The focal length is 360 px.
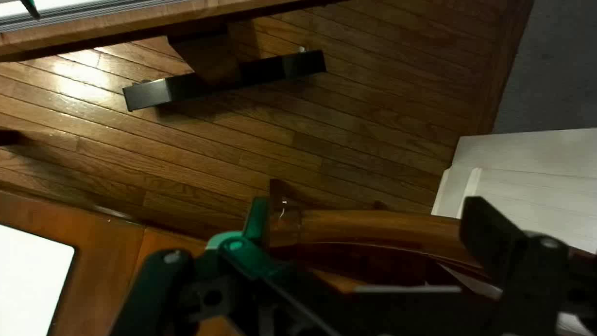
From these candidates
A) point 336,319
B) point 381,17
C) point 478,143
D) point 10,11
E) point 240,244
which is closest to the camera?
point 336,319

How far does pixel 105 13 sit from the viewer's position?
0.477m

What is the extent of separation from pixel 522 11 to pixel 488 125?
1.767 ft

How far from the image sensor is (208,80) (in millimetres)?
1220

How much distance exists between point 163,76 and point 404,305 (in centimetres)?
154.5

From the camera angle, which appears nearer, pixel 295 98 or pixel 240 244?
pixel 240 244

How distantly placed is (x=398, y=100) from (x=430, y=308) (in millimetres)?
1595

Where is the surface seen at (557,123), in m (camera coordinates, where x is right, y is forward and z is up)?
(1.011, 1.392, 0.173)

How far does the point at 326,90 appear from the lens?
5.099 feet

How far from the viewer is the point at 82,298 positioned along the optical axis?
46.2 centimetres

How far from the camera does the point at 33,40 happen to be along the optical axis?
0.469 meters

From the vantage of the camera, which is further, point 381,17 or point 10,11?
point 381,17

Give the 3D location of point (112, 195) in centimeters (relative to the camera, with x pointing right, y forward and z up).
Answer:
(-76.4, 146.9, -11.4)

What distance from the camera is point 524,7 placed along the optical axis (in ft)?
5.352

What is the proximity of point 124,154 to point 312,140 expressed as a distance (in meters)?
0.784

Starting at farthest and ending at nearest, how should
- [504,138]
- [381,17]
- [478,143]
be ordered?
[381,17]
[478,143]
[504,138]

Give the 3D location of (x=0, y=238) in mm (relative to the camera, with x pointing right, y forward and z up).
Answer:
(-373, 448, -89)

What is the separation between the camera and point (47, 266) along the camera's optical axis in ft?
1.490

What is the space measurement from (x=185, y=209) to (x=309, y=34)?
0.916 m

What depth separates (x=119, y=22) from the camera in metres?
0.475

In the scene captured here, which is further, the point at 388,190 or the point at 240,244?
the point at 388,190

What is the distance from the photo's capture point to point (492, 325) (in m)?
0.074

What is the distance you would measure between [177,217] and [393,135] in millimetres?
1004
